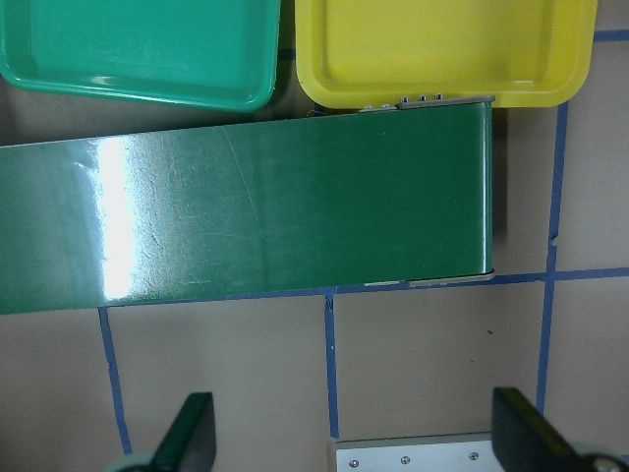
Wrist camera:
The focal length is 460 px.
pixel column 231, row 195 camera range: 15.4 in
distance camera to pixel column 39, row 338: 19.6 in
front-most of pixel column 472, row 338, pixel column 151, row 88: pixel column 151, row 88
pixel column 510, row 147 observed depth: 17.8 in
pixel column 227, row 267 range from camera: 16.0 in
pixel column 210, row 262 distance from lens: 15.9 in
